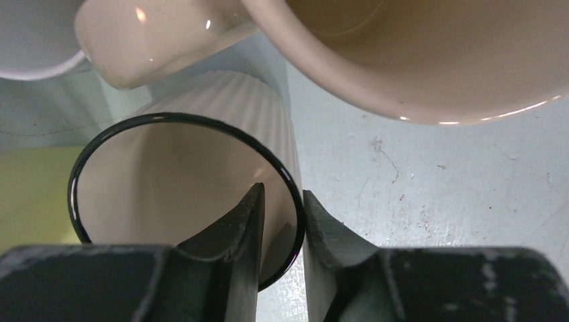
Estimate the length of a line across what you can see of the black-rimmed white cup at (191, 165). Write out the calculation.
True span ≈ 7.6 cm
Edges: (93, 139), (299, 194)
Span in the image = √((299 − 93)² + (194 − 139)²) = 213 px
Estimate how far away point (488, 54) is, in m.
0.070
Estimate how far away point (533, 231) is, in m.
0.247
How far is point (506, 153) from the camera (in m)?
0.214
